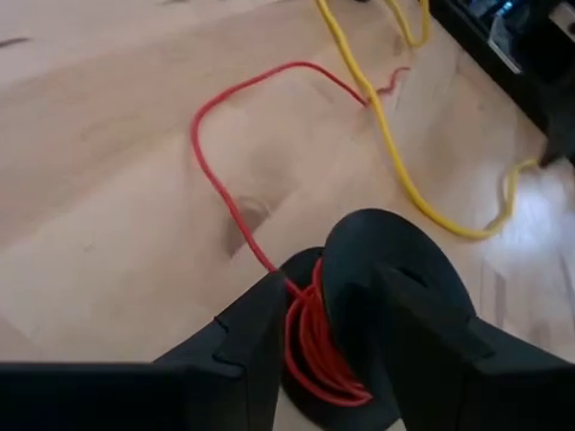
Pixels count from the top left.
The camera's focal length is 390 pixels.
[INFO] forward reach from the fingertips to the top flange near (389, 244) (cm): 1.5
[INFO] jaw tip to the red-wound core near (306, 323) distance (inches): 0.5
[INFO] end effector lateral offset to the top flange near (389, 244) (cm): right by 2.1
